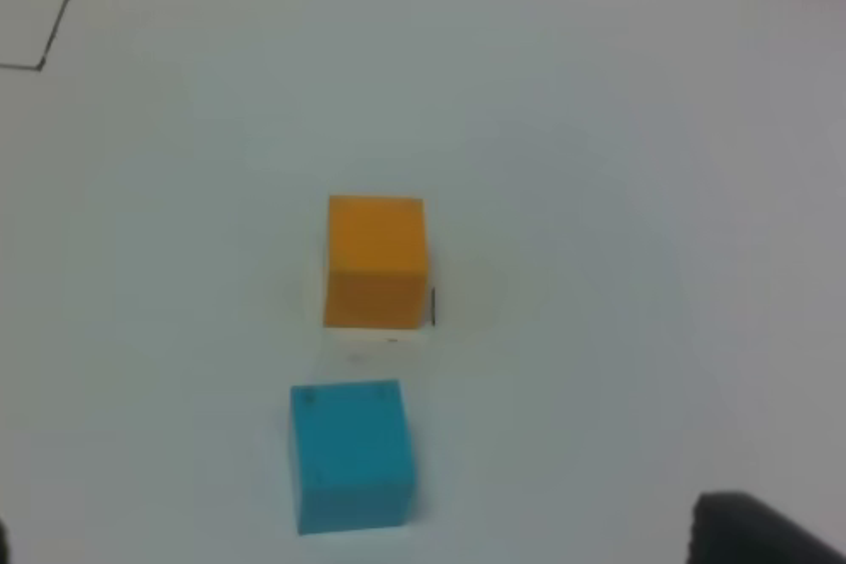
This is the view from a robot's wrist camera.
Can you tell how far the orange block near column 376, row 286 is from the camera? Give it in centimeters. 41.3 centimeters
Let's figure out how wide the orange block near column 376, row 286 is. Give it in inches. 1.6 inches
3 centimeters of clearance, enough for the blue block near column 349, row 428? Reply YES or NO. NO
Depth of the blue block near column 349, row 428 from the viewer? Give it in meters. 0.364 meters
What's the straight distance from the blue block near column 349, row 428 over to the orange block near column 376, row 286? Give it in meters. 0.073 meters
